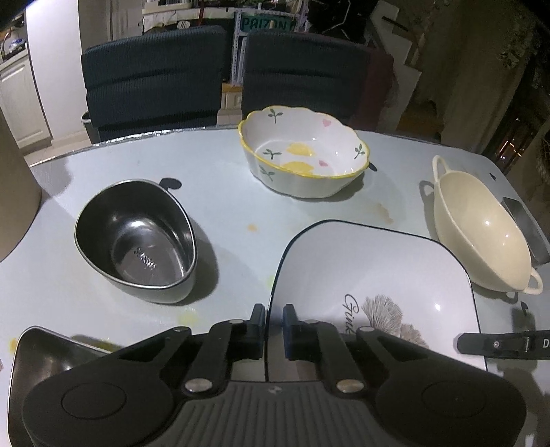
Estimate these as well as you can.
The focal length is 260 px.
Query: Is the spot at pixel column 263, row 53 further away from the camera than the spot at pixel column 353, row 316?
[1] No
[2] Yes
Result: 2
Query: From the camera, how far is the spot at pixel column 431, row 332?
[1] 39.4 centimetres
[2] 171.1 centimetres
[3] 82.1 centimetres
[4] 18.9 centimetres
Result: 4
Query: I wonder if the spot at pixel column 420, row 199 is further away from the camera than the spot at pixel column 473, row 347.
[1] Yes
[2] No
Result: 1
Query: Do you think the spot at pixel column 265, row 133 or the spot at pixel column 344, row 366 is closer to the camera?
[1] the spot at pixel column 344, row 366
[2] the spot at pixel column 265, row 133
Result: 1
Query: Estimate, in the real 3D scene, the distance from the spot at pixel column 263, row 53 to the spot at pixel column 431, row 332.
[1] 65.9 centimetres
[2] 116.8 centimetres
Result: 1
